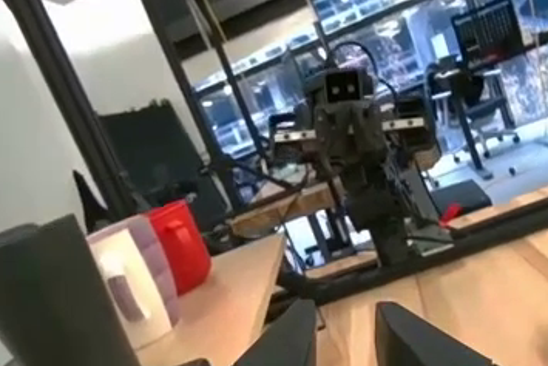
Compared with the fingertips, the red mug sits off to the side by 155 mm to the left.
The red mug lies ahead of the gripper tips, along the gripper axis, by 404 mm.
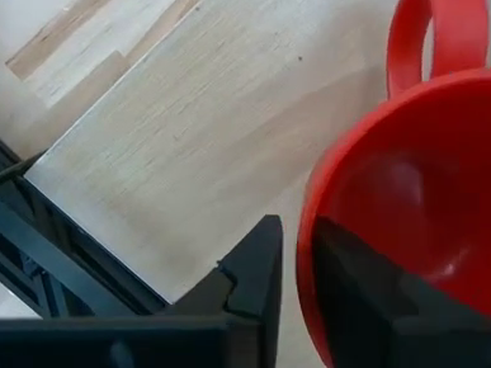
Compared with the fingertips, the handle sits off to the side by 39 mm to the right.
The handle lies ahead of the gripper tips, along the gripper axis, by 9 mm.
